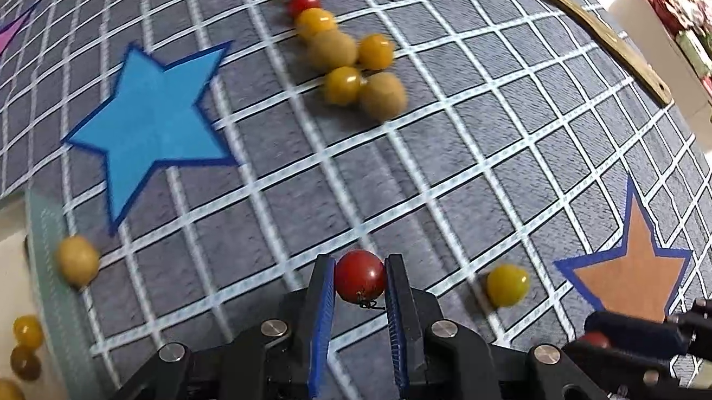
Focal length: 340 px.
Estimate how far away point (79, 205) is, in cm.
14.7
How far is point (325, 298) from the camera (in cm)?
9.5
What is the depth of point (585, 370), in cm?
10.4
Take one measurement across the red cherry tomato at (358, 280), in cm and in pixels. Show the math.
Physical span ≈ 2.0 cm
Opposite edges: (352, 303), (368, 250)
Span in pixels = √((368 - 352)² + (303 - 250)²) = 55 px
